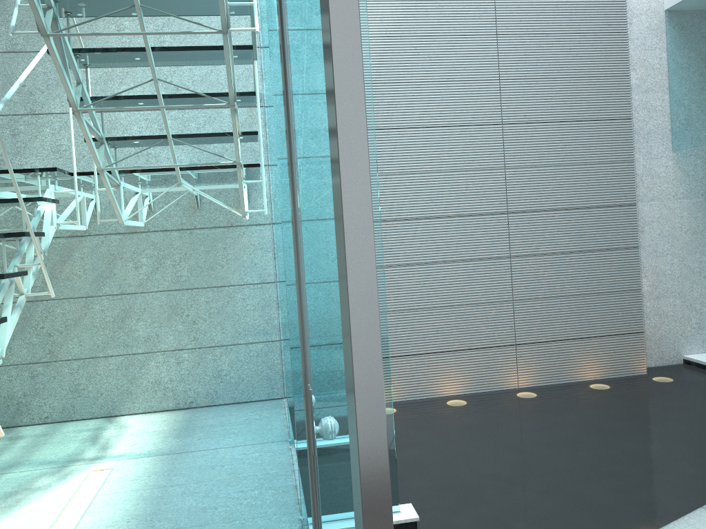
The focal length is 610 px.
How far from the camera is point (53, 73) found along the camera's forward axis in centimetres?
398

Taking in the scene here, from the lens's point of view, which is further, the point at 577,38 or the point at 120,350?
the point at 577,38

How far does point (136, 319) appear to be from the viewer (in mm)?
4071

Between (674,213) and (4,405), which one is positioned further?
(674,213)

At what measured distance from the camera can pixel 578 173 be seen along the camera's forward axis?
4.35 metres

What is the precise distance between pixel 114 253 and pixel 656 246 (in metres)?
3.94

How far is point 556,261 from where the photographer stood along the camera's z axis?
4.33 m

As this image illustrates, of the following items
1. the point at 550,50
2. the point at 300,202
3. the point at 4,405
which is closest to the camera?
the point at 300,202

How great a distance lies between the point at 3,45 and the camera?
12.9 ft

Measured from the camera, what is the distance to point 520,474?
112 inches

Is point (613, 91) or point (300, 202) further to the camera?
point (613, 91)

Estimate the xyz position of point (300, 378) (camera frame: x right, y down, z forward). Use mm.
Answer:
(-149, 383, 1732)

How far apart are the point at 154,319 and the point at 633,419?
3.04 metres

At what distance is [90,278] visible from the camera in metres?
4.03

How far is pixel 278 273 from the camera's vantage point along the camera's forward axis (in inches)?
130

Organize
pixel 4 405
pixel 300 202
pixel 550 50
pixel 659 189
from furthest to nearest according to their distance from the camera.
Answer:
pixel 659 189
pixel 550 50
pixel 4 405
pixel 300 202

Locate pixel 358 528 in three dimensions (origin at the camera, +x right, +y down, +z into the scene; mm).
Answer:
(5, 279, 598)

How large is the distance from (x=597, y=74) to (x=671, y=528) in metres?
3.20

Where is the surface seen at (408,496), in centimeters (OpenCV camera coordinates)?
(25, 112, 270)

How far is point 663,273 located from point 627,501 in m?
2.63

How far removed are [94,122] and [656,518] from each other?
2.87m

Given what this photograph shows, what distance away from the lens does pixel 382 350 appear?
241 centimetres

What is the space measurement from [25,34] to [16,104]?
6.72 feet
